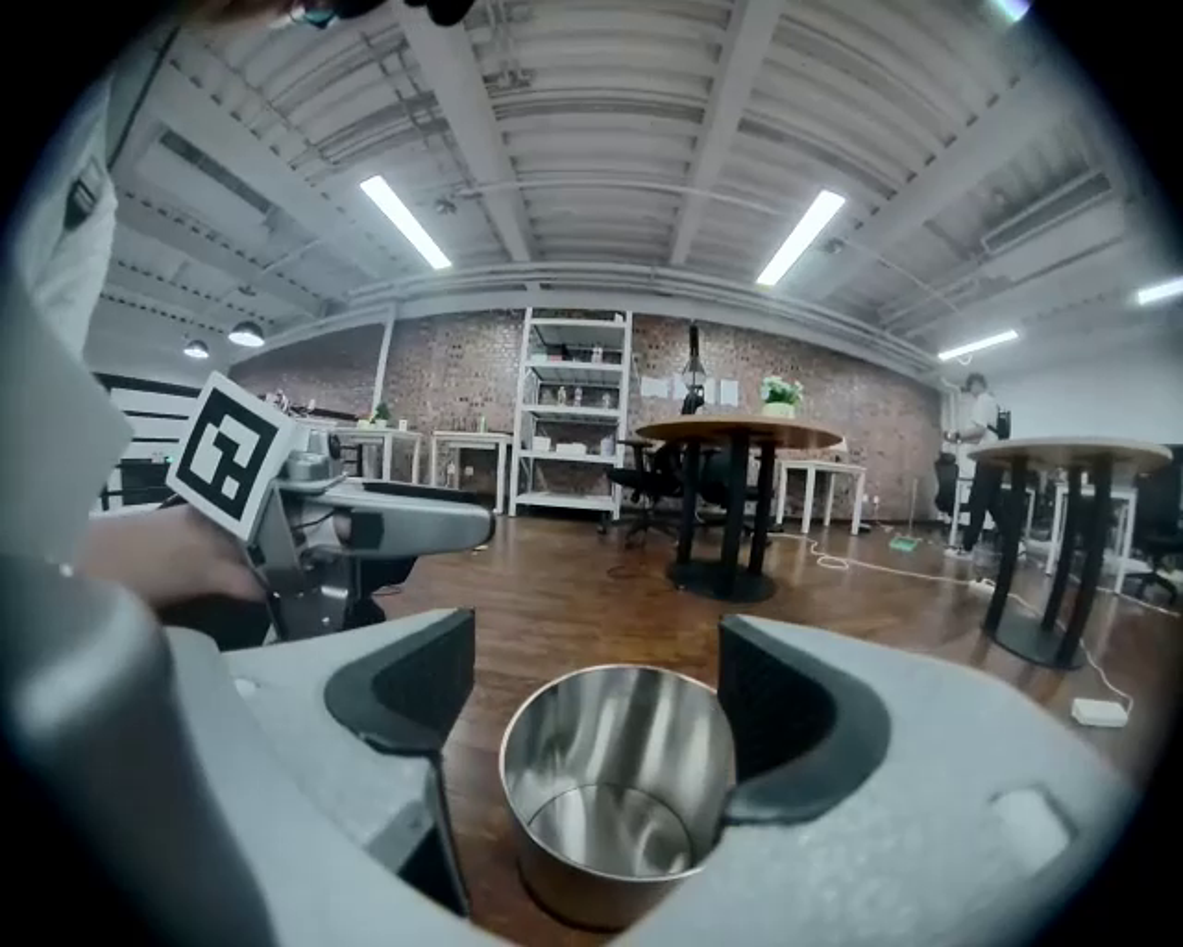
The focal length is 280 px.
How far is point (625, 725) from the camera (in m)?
0.28
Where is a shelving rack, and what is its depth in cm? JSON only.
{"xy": [573, 333], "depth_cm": 259.8}
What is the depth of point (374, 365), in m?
3.02
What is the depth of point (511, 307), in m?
2.98
